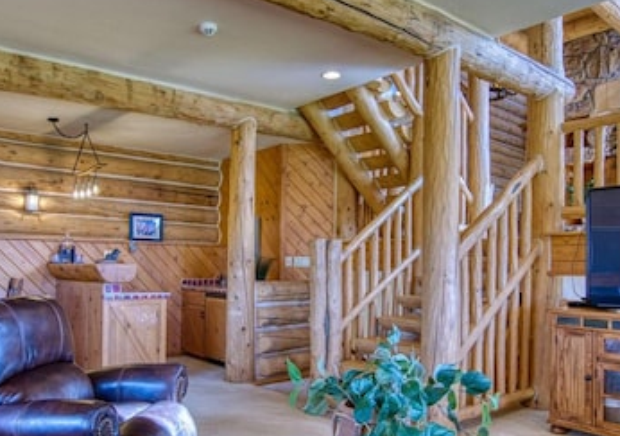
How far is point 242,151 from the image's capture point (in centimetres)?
536

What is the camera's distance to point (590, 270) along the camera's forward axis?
12.1 ft

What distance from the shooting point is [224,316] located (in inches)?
234

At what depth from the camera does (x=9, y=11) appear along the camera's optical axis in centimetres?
351

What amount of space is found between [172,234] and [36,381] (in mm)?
4765

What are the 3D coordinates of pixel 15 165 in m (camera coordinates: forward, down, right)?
(5.90, -0.53, -3.12)

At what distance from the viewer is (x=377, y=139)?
553 centimetres

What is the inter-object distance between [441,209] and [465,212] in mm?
2222

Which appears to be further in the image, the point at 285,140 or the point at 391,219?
the point at 285,140

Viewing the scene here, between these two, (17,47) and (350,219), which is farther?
(350,219)

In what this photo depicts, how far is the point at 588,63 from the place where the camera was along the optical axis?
29.6ft

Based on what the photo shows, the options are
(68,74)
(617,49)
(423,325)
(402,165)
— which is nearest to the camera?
(423,325)

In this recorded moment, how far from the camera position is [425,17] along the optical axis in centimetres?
359

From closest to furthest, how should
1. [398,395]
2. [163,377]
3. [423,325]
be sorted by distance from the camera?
[398,395]
[163,377]
[423,325]

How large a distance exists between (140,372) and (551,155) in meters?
3.43

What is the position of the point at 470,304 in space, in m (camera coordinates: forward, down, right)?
(3.97, 0.64, 1.16)

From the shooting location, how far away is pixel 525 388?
4.19 meters

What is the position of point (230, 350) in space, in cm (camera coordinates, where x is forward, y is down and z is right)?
(512, 127, -76)

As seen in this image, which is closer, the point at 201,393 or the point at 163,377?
the point at 163,377

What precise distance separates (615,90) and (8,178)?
19.0 ft

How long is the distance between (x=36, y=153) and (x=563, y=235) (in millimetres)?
5287

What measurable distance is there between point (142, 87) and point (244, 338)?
238cm

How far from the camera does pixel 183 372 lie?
2.75m
